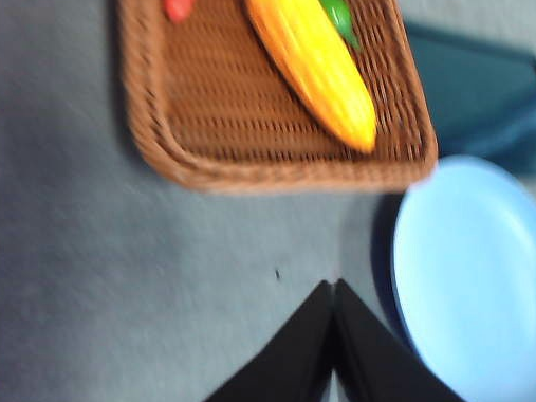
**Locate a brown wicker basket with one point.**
158,125

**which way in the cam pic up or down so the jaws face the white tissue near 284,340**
not in this picture

